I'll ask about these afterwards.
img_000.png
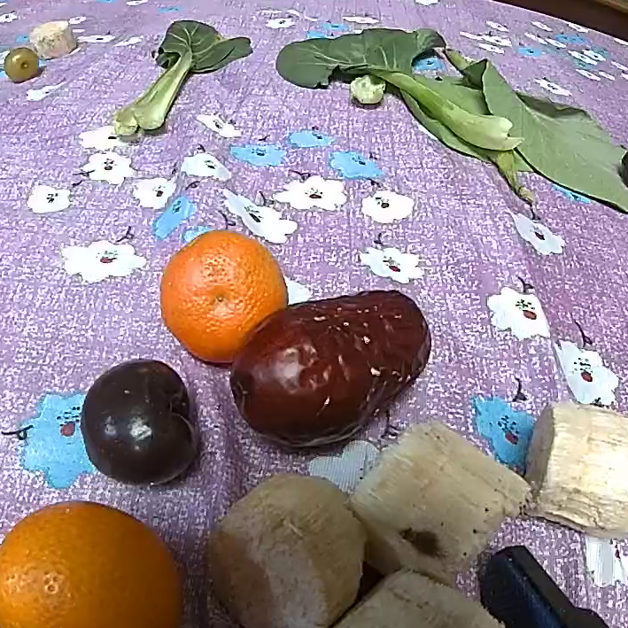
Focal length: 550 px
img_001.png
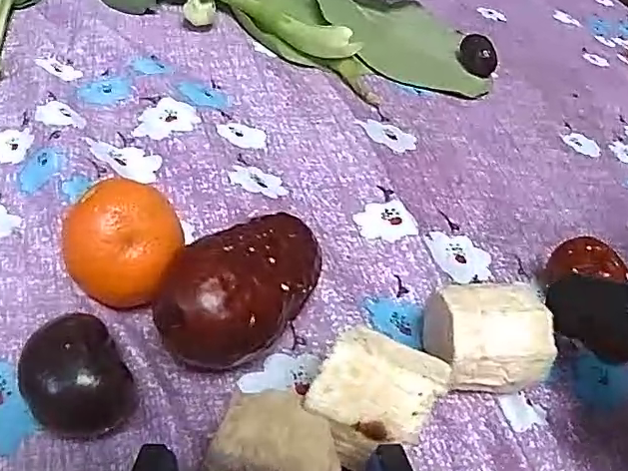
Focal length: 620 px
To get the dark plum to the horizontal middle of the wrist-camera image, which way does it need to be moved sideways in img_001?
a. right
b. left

a. right

